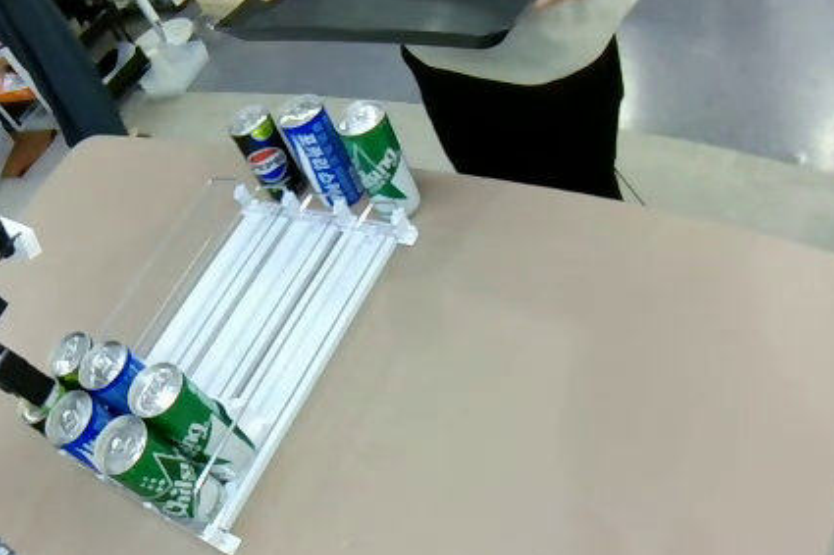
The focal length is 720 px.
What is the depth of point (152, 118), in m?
2.88
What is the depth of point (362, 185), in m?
0.79
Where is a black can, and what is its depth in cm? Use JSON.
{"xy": [254, 130], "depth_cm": 76.2}
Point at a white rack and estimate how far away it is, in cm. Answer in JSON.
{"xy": [261, 320], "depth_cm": 75.3}
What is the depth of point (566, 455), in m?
0.56
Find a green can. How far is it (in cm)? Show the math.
Pixel: (371, 144)
Endpoints: (356, 169), (402, 150)
Size in pixels = √((402 − 356)² + (169 − 150)²) = 50 px
Actual size ≈ 5.0 cm
Distance from the camera = focal length × actual size ÷ size in pixels = 720 × 5.0 ÷ 50 = 72.0 cm
